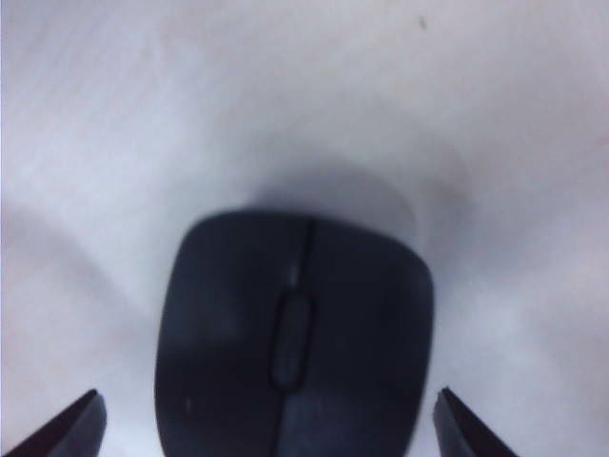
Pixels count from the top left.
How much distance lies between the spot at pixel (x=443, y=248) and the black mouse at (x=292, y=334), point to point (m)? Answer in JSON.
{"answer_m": 0.044}
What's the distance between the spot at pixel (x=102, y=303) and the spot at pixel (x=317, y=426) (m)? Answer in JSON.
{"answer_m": 0.075}
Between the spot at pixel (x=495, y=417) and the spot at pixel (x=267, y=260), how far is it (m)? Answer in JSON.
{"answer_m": 0.090}
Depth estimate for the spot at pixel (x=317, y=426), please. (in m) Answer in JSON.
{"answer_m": 0.096}
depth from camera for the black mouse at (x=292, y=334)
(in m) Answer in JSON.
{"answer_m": 0.092}
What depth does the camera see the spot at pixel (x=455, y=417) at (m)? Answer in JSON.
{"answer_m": 0.085}
